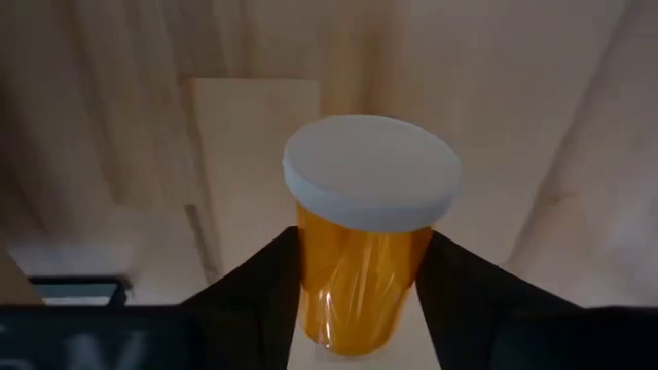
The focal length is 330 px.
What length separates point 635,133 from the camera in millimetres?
129

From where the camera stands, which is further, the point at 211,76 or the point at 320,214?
the point at 211,76

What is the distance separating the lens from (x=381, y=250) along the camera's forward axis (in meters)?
0.076

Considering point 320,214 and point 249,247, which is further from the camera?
point 249,247

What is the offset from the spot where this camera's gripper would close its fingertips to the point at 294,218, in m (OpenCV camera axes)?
(-0.026, -0.006, 0.033)

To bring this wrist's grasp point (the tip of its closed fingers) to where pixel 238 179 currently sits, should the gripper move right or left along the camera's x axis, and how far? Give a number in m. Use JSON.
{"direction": "left", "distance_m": 0.046}

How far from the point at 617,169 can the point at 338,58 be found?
0.127 meters

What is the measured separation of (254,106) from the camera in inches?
4.44

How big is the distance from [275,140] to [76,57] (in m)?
0.065

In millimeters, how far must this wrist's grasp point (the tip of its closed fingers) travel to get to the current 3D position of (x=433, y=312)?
30

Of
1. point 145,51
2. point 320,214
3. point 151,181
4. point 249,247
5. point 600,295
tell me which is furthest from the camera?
point 600,295

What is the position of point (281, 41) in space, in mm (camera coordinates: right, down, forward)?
(-15, -45, 101)

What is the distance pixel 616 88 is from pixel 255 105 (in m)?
0.128

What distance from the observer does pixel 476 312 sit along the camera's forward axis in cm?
6.9

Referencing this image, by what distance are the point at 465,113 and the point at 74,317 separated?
12.0 centimetres

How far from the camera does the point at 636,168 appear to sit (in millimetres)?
139

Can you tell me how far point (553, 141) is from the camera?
129 mm

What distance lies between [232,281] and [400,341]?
0.171m

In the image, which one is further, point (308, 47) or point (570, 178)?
point (570, 178)

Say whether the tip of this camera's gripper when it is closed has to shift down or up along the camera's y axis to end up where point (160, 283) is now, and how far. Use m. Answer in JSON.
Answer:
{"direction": "down", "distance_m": 0.027}

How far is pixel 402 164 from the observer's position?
0.262ft

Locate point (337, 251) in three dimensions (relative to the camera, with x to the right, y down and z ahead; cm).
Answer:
(0.2, 1.5, 7.8)

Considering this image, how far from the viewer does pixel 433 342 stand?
9.0 cm

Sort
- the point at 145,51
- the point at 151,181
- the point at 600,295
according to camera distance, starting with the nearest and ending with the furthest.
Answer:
1. the point at 145,51
2. the point at 151,181
3. the point at 600,295

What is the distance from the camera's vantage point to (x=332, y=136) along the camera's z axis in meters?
0.088

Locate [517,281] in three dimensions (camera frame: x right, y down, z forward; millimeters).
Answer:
(40, 20, 70)

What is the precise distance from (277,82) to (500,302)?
0.088m
